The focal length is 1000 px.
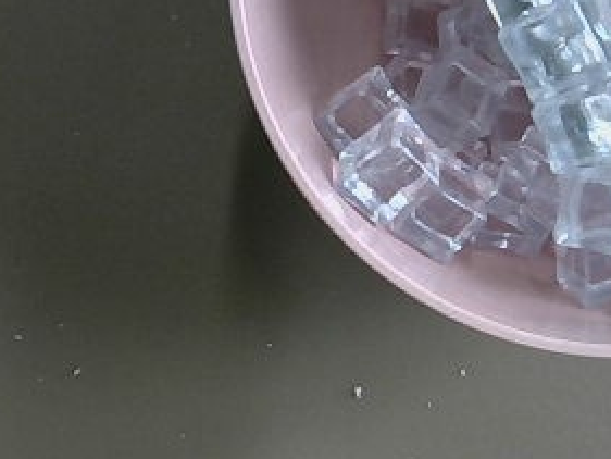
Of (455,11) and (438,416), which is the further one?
(438,416)

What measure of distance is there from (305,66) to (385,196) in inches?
1.82

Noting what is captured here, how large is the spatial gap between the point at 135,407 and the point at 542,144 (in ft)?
0.560

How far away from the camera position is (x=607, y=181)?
0.880ft

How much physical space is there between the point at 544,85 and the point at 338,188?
62mm

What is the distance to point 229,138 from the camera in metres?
0.353

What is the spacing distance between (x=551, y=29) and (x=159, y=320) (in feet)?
0.561

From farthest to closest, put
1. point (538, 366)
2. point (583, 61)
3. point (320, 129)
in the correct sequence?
point (538, 366) → point (320, 129) → point (583, 61)

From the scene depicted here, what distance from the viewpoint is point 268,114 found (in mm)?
254

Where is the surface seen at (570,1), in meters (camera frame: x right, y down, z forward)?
(0.069, -0.059, 0.258)

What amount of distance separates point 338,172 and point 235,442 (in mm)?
119

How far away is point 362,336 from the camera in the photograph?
1.150 feet

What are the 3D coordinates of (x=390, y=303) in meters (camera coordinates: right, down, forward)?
(0.030, 0.026, 0.350)

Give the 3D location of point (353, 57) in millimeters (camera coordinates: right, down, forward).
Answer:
(16, -55, 326)

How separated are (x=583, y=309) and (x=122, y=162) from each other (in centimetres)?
16.7

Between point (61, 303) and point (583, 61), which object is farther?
point (61, 303)

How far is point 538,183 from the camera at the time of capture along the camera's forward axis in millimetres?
282

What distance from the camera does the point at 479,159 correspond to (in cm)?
29.3

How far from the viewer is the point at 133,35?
35.6 centimetres

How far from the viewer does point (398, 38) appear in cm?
32.8

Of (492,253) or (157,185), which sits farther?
(157,185)

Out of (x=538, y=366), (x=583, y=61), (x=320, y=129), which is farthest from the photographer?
(x=538, y=366)

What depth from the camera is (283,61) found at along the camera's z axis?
0.910 ft
